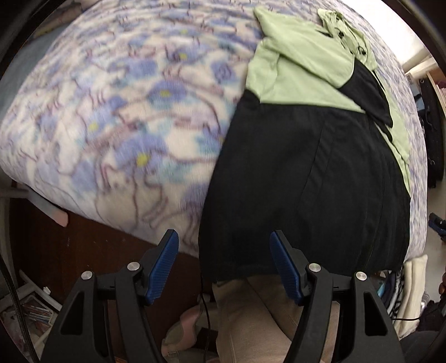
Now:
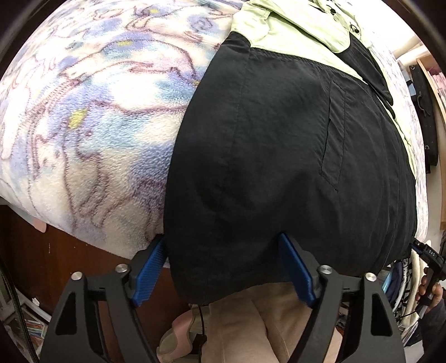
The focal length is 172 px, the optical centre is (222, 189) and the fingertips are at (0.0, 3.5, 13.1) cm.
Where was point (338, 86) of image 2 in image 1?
[330, 125]
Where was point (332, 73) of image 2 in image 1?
[327, 113]
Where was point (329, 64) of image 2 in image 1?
[326, 103]
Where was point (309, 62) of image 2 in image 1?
[306, 107]
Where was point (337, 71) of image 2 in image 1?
[332, 109]
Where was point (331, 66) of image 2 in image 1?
[328, 105]
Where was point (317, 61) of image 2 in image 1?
[315, 104]
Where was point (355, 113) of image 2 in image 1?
[342, 148]
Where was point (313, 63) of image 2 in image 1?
[310, 107]
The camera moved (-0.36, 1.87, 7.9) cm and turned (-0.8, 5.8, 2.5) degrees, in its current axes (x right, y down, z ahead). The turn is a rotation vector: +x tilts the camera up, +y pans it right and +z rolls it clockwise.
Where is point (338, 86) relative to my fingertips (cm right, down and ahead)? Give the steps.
Match in image 1: (330, 125)
Lens distortion: too large to triangulate
Estimated depth ≈ 14.0 cm
Right of the camera ≈ 13.6 cm
Down from the camera ≈ -12.0 cm
Offset = (right, down, depth) − fingertips = (13.6, -12.0, 14.0) − (0.0, 3.5, 13.1) = (13.6, -15.5, 0.9) cm
If I closed now, would that point be between the fingertips? no
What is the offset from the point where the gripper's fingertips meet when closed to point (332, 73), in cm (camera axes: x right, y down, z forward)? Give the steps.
Match in image 1: (327, 113)
Lens distortion: too large to triangulate
Estimated depth ≈ 14.2 cm
Right of the camera ≈ 13.6 cm
Down from the camera ≈ -14.1 cm
Offset = (right, down, depth) − fingertips = (13.6, -14.1, 14.2) − (0.0, 3.5, 13.1) = (13.6, -17.6, 1.1) cm
If I closed now, would that point be between the fingertips? no
